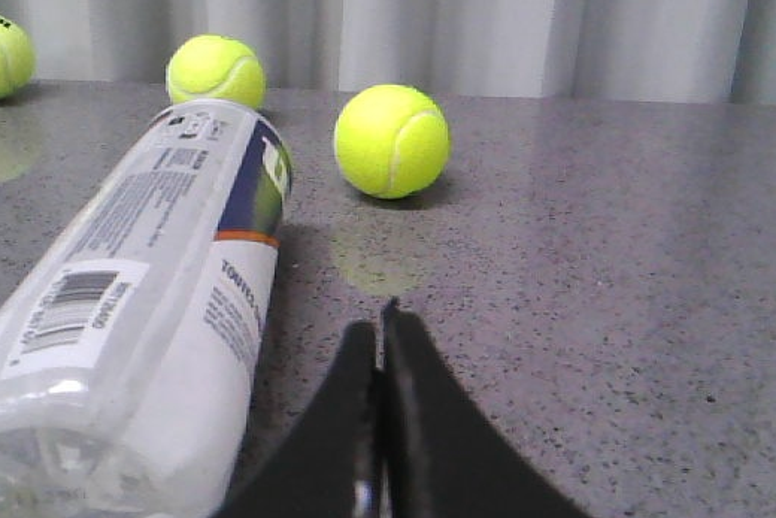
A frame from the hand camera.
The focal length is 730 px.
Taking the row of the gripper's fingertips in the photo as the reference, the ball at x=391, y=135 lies above it.
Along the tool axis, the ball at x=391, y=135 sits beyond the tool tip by 0.28m.
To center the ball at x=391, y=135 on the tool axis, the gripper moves 0.01m right and 0.05m down.
